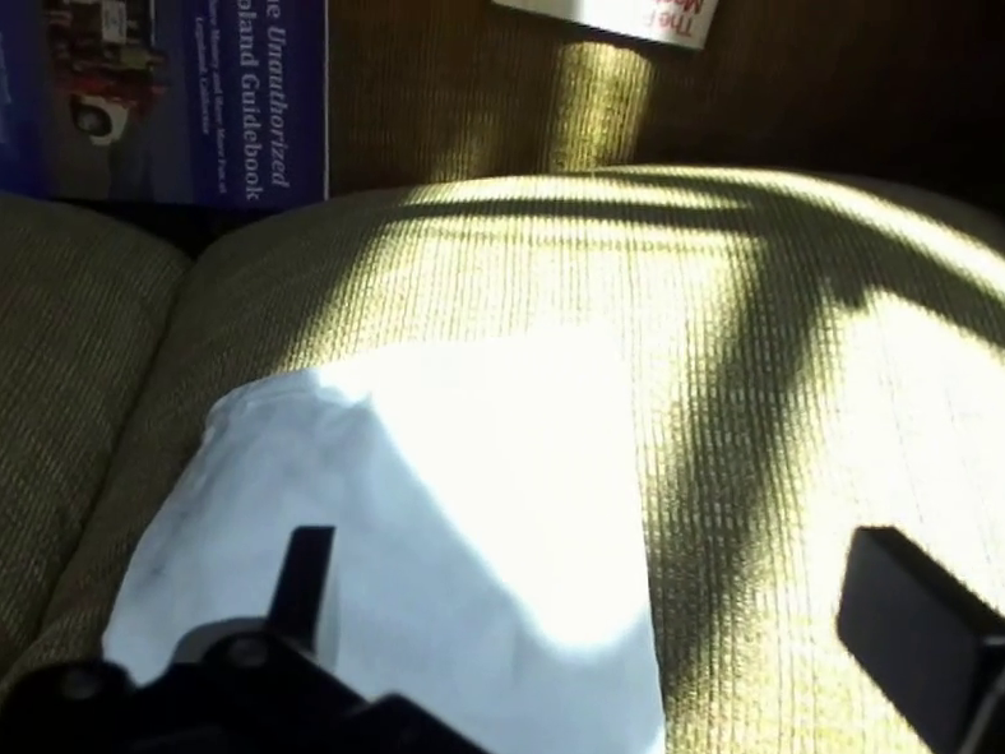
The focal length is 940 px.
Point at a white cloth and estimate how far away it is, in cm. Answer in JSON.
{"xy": [448, 448], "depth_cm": 33.5}
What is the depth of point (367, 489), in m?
0.329
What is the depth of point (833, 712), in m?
0.298
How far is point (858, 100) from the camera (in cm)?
53.9
